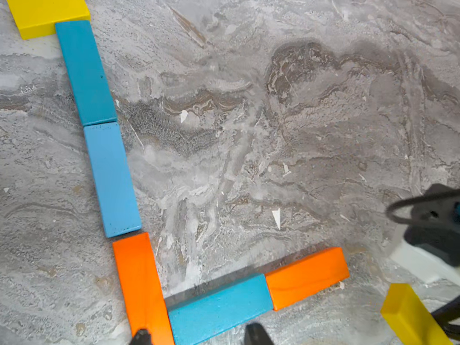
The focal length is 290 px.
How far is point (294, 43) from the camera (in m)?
0.337
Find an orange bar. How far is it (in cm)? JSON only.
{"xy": [305, 277], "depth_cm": 26.3}
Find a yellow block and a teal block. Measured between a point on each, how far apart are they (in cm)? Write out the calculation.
Yellow block: at (40, 9), depth ≈ 24.0 cm
Teal block: at (77, 41), depth ≈ 24.4 cm
Difference in the image plane ≈ 3.7 cm
Depth difference = 24.4 - 24.0 = 0.4 cm
Straight-line distance = sqrt(difference in the image plane^2 + depth difference^2) = sqrt(3.7^2 + 0.4^2) = 3.7 cm
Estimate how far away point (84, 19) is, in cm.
25.0
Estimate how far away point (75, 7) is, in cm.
24.8
